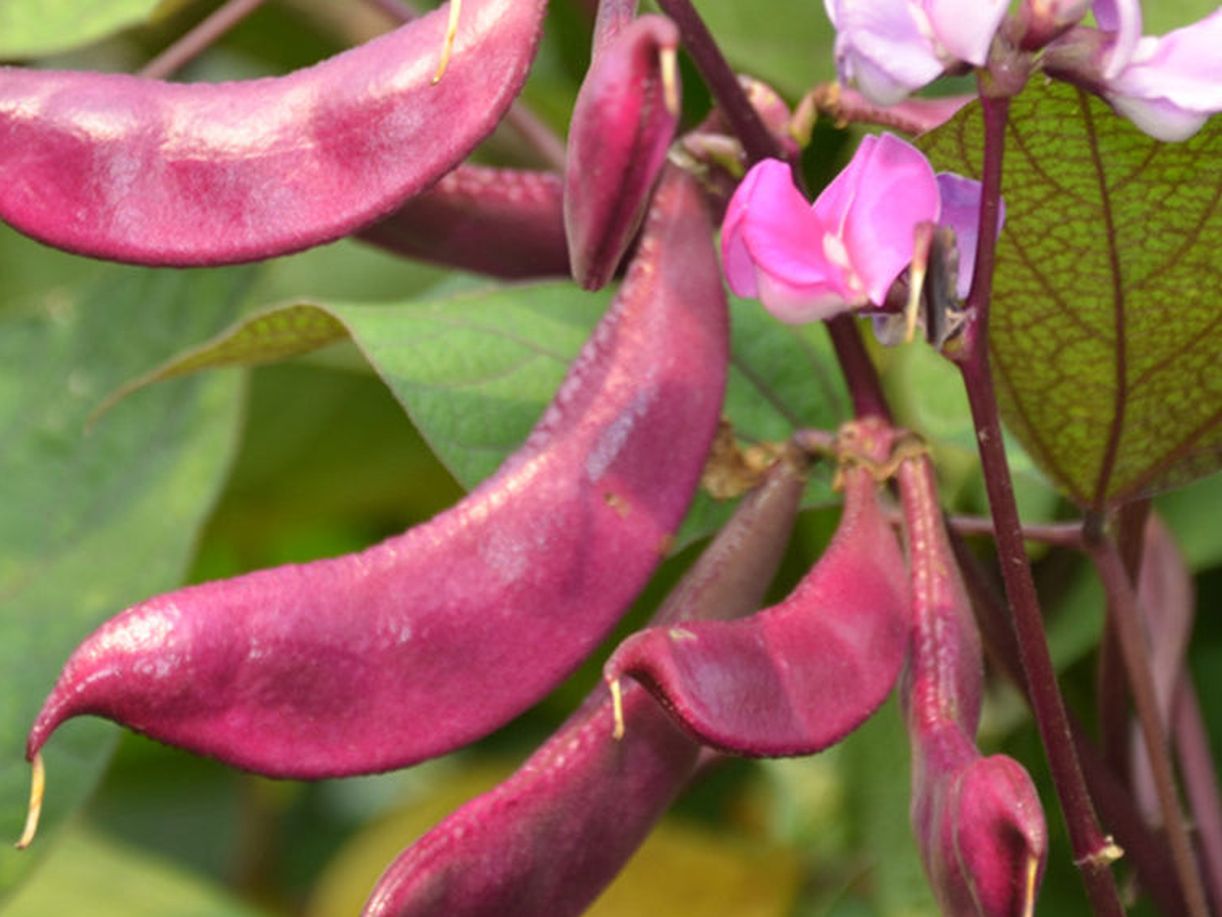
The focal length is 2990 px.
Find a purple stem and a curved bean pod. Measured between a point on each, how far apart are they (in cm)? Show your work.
Purple stem: pixel (1030, 620), depth: about 29.4 cm
Curved bean pod: pixel (447, 573), depth: about 30.6 cm
Offset in the image plane: about 5.8 cm
Depth offset = 30.6 - 29.4 = 1.2 cm
Total distance = sqrt(offset in the image plane^2 + depth offset^2) = sqrt(5.8^2 + 1.2^2) = 5.9 cm
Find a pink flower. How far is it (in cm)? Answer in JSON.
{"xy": [840, 231], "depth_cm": 29.5}
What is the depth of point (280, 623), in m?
0.301
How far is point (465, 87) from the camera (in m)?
0.306
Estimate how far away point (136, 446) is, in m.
0.457
